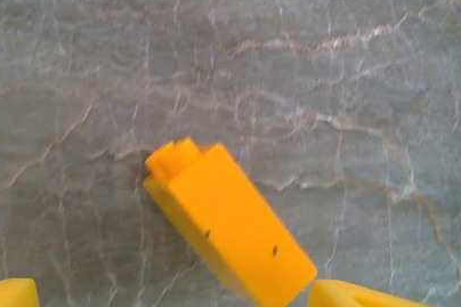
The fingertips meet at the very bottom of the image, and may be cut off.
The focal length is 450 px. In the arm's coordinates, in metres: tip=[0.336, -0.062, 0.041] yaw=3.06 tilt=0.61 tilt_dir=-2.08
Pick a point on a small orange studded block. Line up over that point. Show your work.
Small orange studded block: pixel (201, 190)
Going straight down, the gripper lands at: (142, 271)
Gap right in the picture ≈ 0.006 m
Gap up in the picture ≈ 0.023 m
Picture right, in the arm's axes = (cos(yaw), sin(yaw)) = (cos(3.06), sin(3.06)) = (-0.997, 0.082)
Picture up, in the arm's axes = (-sin(yaw), cos(yaw)) = (-0.082, -0.997)
Move = gap right × picture right + gap up × picture up = 0.006 × (-0.997, 0.082) + 0.023 × (-0.082, -0.997) = (-0.008, -0.022) m
Target = tip + move = (0.336, -0.062) + (-0.008, -0.022) = (0.328, -0.084) m
Length of the move = √((-0.008)² + (-0.022)²) = 0.023 m
Lined up already (within 0.02 m)? 0.023 ≥ 0.02, so no
